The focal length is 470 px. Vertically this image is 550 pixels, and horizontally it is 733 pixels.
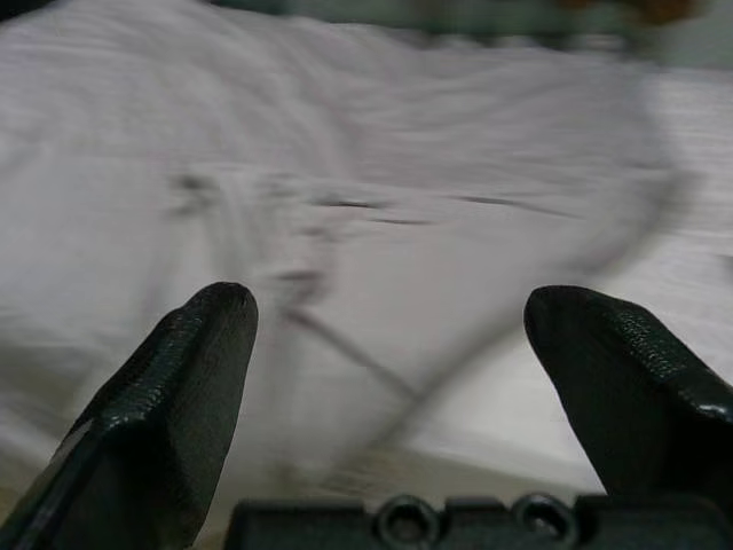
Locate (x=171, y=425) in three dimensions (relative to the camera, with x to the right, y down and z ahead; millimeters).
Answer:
(-25, 20, 60)

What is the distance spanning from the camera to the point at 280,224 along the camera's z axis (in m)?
0.431

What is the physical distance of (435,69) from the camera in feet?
2.860

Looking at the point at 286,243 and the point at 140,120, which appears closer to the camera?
the point at 286,243

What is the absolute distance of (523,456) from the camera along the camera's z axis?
1.107 ft

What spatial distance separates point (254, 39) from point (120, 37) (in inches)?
10.12

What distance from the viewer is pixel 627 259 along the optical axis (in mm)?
468

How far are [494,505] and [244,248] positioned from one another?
0.353m

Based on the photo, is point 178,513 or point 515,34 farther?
point 515,34

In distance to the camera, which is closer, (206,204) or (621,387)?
(621,387)

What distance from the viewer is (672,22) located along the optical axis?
852 millimetres

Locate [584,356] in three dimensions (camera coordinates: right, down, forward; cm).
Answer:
(3.8, 1.5, 8.1)

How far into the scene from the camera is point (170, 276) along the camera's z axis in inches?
14.55

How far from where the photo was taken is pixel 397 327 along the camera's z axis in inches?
14.09

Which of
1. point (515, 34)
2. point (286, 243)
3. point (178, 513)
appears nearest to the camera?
point (178, 513)

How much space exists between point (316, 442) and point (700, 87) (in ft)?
3.269

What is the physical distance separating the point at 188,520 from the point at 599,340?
0.069 metres

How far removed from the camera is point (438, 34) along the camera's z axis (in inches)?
39.52

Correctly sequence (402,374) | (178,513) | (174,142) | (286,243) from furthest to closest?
(174,142)
(286,243)
(402,374)
(178,513)

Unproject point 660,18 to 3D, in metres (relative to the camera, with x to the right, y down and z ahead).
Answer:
(0.536, -0.463, 0.843)

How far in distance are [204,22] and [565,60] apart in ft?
2.434

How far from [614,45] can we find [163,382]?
114.4cm

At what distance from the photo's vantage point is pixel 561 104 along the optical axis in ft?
2.612
